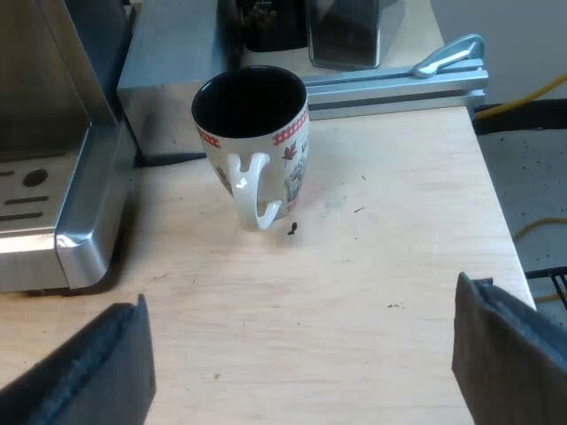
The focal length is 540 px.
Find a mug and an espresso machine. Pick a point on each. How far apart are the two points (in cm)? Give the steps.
Mug: pixel (261, 150), depth ≈ 36.2 cm
Espresso machine: pixel (80, 221), depth ≈ 38.2 cm
Offset in the image plane ≈ 13.7 cm
Depth offset = 38.2 − 36.2 = 2.0 cm
Distance = √(offset in the image plane² + depth offset²) = √(13.7² + 2.0²) = 13.8 cm
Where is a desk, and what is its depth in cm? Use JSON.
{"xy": [381, 266], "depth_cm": 40.3}
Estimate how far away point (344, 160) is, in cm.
48.6
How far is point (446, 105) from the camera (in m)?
0.519
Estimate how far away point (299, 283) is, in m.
0.400
